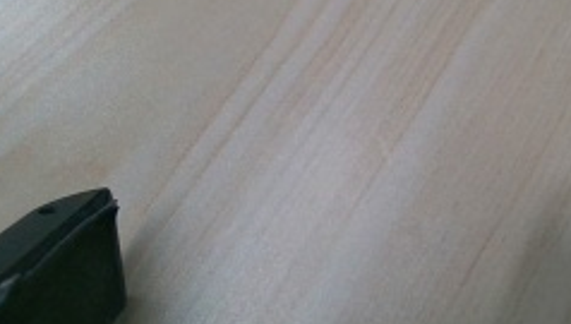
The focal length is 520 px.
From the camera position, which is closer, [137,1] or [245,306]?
[245,306]

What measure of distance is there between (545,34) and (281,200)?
0.251ft

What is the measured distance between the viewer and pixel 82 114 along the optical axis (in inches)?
4.74

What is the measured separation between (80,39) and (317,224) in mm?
75

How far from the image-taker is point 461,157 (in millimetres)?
109

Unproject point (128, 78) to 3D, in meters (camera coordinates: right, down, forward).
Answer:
(-0.036, -0.019, 0.124)

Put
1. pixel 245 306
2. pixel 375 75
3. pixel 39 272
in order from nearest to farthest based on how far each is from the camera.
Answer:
pixel 39 272 → pixel 245 306 → pixel 375 75

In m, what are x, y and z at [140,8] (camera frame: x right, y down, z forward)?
(-0.036, -0.038, 0.134)

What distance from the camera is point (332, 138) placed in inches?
4.46

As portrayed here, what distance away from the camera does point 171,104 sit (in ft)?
0.394

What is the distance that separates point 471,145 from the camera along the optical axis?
0.362 ft

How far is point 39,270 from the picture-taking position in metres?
0.066

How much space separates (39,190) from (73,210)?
41 mm

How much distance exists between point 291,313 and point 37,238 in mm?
47

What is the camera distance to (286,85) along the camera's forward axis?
12.1cm

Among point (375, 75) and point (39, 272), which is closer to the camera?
point (39, 272)

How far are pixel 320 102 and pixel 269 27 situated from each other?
25 mm

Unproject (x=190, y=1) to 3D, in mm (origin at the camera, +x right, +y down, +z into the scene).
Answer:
(-24, -41, 134)

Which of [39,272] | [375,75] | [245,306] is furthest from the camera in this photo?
[375,75]

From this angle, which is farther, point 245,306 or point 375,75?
point 375,75

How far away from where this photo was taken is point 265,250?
0.336ft

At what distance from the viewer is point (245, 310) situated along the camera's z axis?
97 millimetres

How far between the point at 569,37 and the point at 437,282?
0.071m
